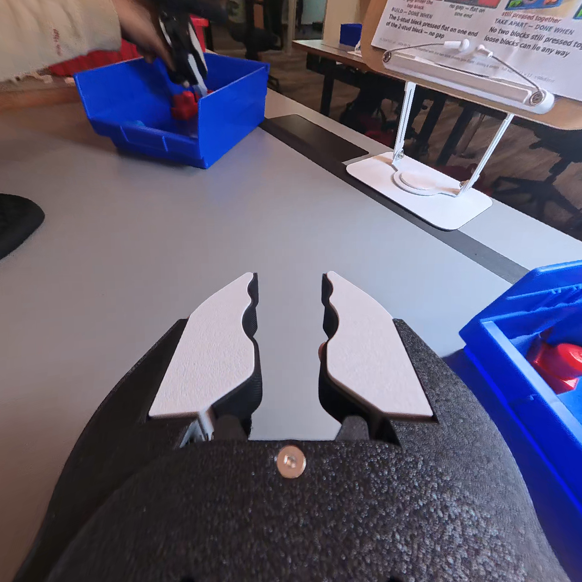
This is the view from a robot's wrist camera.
**What is the true 3D distance from the red block near (x=563, y=362) to the white sign stand near (x=422, y=188)?**
319 millimeters

**depth of the white sign stand near (x=422, y=188)**
418 millimeters

**I need to know which is nearer the camera, the grey table near (x=188, y=236) or the red block near (x=563, y=362).**
the red block

